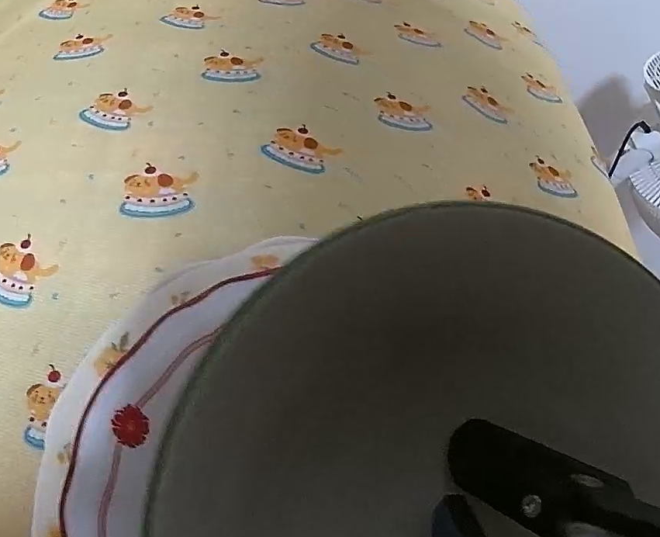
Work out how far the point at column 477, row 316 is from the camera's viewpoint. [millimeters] Looks like 101 millimeters.
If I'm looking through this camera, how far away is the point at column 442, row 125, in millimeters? It's roughly 309 millimeters from the lens.
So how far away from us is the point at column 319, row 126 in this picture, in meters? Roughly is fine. Roughly 0.28 meters from the viewpoint.
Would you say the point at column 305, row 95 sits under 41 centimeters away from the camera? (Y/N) Y
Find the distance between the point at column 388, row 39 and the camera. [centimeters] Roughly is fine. Looks like 35 centimeters.
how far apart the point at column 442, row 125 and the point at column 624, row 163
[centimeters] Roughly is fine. I'd say 42 centimeters.
